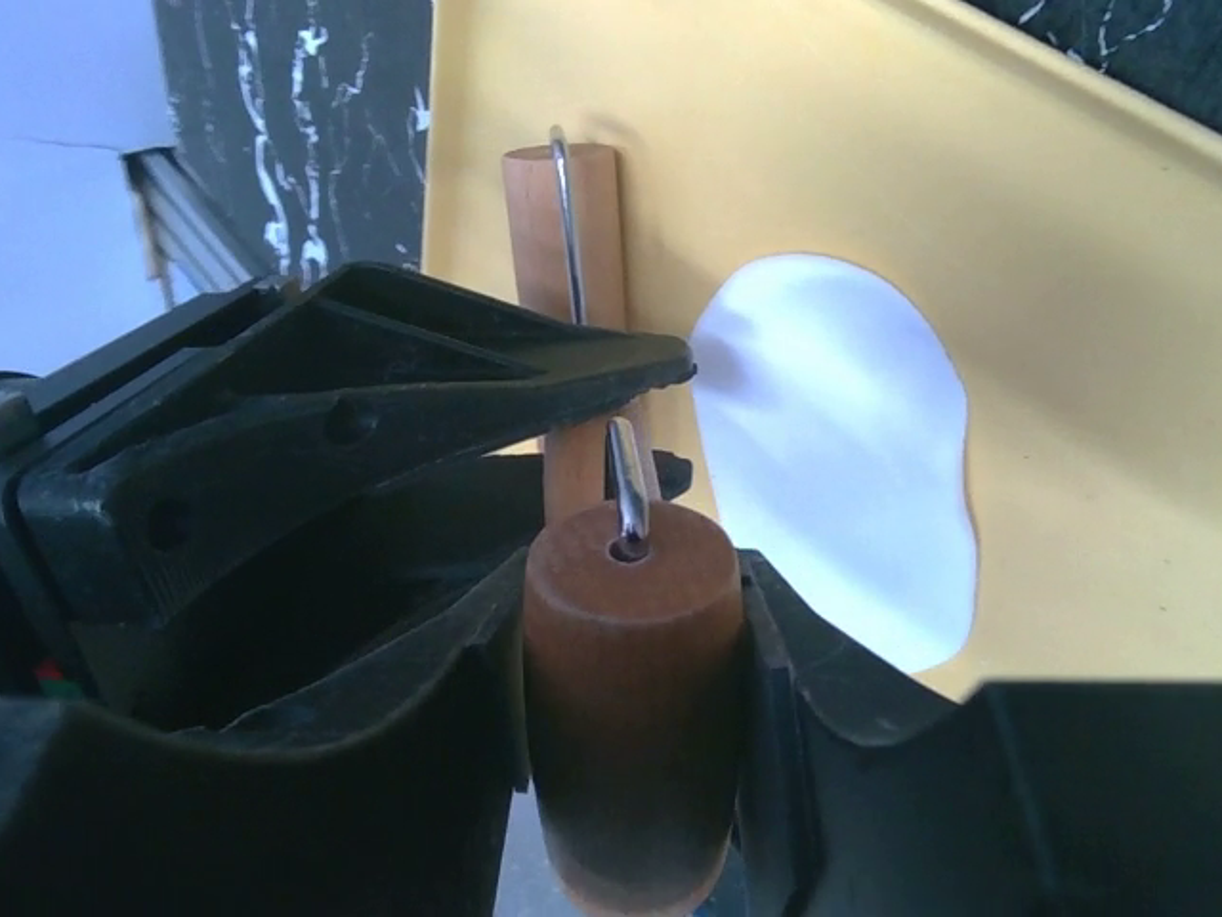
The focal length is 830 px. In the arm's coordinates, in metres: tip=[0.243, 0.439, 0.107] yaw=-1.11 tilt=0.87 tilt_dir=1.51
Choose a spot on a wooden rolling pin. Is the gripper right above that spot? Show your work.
Wooden rolling pin: pixel (573, 447)
Where the gripper would land: (878, 431)
Error right in the picture ~ -0.041 m
Error up in the picture ~ 0.003 m
Picture right, in the arm's axes = (cos(yaw), sin(yaw)) = (cos(-1.11), sin(-1.11)) = (0.445, -0.896)
Picture up, in the arm's axes = (-sin(yaw), cos(yaw)) = (0.896, 0.445)
Move = error right * picture right + error up * picture up = -0.041 * (0.445, -0.896) + 0.003 * (0.896, 0.445) = (-0.016, 0.038) m
Goal = tip + move = (0.243, 0.439) + (-0.016, 0.038) = (0.227, 0.477) m
Length of the move = sqrt((-0.016)**2 + 0.038**2) = 0.041 m
Lined up (within 0.02 m)? 0.041 >= 0.02, so no
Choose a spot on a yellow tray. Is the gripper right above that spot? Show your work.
Yellow tray: pixel (1215, 339)
Where the gripper would land: (878, 431)
Error right in the picture ~ 0.063 m
Error up in the picture ~ 0.039 m
Picture right, in the arm's axes = (cos(yaw), sin(yaw)) = (cos(-1.11), sin(-1.11)) = (0.445, -0.896)
Picture up, in the arm's axes = (-sin(yaw), cos(yaw)) = (0.896, 0.445)
Move = error right * picture right + error up * picture up = 0.063 * (0.445, -0.896) + 0.039 * (0.896, 0.445) = (0.063, -0.039) m
Goal = tip + move = (0.243, 0.439) + (0.063, -0.039) = (0.306, 0.400) m
Length of the move = sqrt(0.063**2 + (-0.039)**2) = 0.074 m
Lined up (within 0.02 m)? 0.074 >= 0.02, so no
